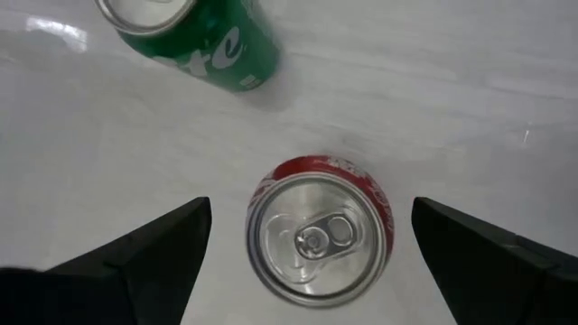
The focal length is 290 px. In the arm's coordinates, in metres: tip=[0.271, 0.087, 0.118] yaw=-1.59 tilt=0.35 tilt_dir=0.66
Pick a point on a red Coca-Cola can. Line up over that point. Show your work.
Red Coca-Cola can: at (318, 236)
Spot straight below the gripper: (319, 207)
Error right in the picture ≈ -0.001 m
Error up in the picture ≈ -0.012 m
Picture right, in the arm's axes = (cos(yaw), sin(yaw)) = (cos(-1.59), sin(-1.59)) = (-0.019, -1.000)
Picture up, in the arm's axes = (-sin(yaw), cos(yaw)) = (1.000, -0.019)
Move = error right × picture right + error up × picture up = -0.001 × (-0.019, -1.000) + (-0.012) × (1.000, -0.019) = (-0.012, 0.001) m
Goal = tip + move = (0.271, 0.087) + (-0.012, 0.001) = (0.259, 0.088) m
Distance to move = √((-0.012)² + 0.001²) = 0.012 m
Lined up before moving (within 0.02 m)? 0.012 < 0.02, so yes
